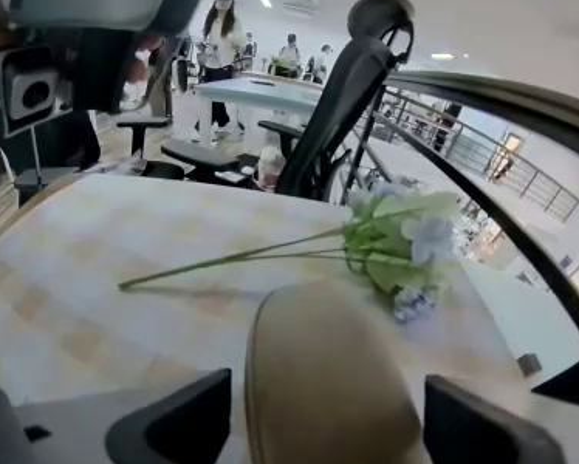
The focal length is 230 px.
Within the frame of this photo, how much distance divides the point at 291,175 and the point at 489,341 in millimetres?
604

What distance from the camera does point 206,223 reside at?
0.259 m

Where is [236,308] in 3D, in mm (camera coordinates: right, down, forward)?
(-44, 60, 180)

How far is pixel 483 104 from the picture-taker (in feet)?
1.244

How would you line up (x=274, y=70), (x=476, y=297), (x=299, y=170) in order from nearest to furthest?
(x=476, y=297), (x=299, y=170), (x=274, y=70)

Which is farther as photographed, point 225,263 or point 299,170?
point 299,170

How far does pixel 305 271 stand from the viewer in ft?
0.730

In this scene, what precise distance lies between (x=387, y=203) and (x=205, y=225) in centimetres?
19.1

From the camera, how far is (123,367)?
0.128 meters

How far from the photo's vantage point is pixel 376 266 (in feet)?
0.642

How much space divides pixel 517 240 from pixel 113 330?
0.548 meters

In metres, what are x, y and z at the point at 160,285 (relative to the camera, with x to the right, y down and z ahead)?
(-0.111, 0.043, 0.186)

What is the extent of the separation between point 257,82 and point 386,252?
6.022ft

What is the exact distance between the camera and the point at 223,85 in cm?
121.9

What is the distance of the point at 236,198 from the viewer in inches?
12.09

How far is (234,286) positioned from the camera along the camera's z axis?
0.645 ft

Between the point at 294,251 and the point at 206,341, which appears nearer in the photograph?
the point at 206,341

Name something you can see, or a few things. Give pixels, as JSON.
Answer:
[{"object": "tan glasses case", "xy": [335, 388]}]
